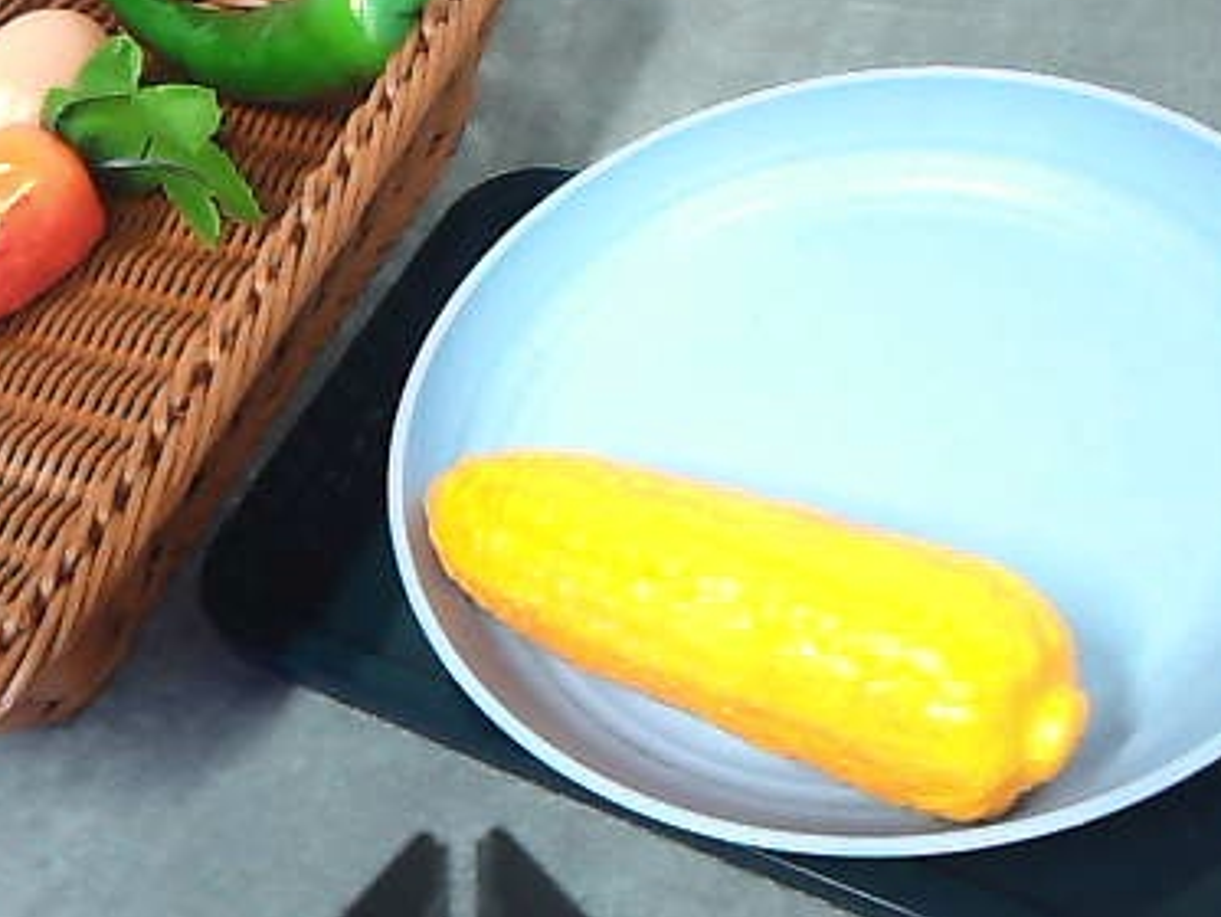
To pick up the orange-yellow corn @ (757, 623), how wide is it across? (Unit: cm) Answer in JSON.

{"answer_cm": 4.3}

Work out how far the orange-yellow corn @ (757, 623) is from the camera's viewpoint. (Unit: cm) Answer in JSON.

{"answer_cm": 25.9}

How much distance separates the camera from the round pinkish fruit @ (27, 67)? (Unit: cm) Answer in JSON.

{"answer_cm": 42.0}

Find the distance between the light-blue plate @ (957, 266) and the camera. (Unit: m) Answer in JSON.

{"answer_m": 0.340}

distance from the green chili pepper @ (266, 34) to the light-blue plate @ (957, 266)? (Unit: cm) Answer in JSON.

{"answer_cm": 19.5}

